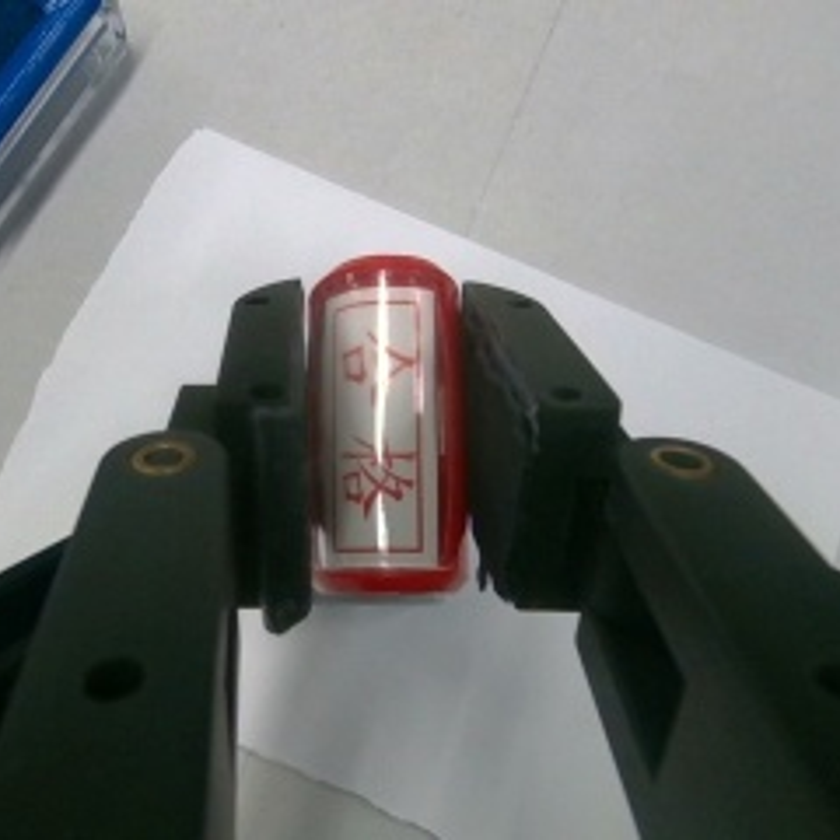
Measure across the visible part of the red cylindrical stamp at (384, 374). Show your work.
True size ≈ 4.7 cm
Opposite edges: (381, 256), (391, 592)
Apparent size = √((391 - 381)² + (592 - 256)²) = 336 px
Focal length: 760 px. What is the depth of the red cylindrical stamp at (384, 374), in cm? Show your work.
Depth = focal length · true size / apparent size = 760 · 4.7 / 336 = 10.6 cm
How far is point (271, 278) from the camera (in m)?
0.151
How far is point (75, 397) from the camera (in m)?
0.144
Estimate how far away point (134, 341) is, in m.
0.147
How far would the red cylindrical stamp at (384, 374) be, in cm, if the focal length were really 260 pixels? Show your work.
Depth = focal length · true size / apparent size = 260 · 4.7 / 336 = 3.6 cm
